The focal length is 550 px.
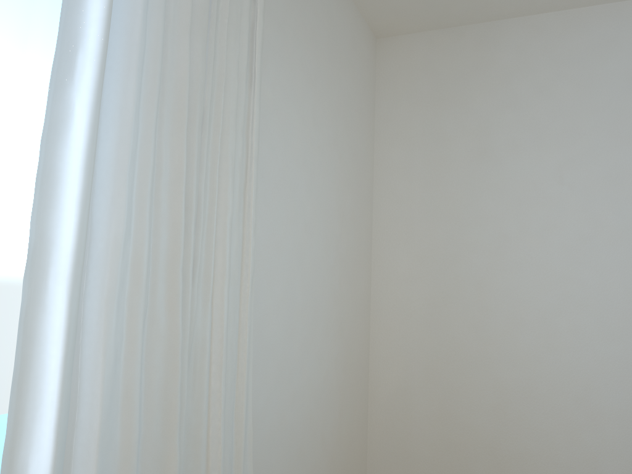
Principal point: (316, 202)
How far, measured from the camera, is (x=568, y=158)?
263 cm

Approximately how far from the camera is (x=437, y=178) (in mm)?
2863

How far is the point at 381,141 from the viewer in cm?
302

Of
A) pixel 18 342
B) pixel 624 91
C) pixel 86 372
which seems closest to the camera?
pixel 18 342

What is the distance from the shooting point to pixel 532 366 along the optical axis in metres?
2.53

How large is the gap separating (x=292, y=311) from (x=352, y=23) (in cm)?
152

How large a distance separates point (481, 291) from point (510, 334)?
0.23 meters

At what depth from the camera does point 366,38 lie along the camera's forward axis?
2958 millimetres

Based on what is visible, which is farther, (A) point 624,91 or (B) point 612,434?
(A) point 624,91

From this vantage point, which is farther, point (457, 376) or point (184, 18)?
point (457, 376)

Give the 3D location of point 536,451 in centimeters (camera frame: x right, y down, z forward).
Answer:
(99, 112, 246)

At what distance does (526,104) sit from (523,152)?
250mm

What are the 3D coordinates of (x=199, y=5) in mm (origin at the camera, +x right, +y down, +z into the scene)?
(-289, -491, 1358)

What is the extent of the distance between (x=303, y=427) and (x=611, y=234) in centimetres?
163

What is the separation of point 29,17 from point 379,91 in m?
2.20

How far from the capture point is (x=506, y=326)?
8.54 feet

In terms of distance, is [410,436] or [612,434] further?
[410,436]

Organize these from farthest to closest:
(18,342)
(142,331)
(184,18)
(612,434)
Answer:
(612,434) > (184,18) > (142,331) > (18,342)

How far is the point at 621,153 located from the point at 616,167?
0.07 meters

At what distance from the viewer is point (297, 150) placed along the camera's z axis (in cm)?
209

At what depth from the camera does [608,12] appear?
2.68 meters

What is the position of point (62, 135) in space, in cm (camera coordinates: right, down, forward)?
(-48, -13, 102)

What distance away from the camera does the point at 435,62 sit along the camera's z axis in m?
2.98
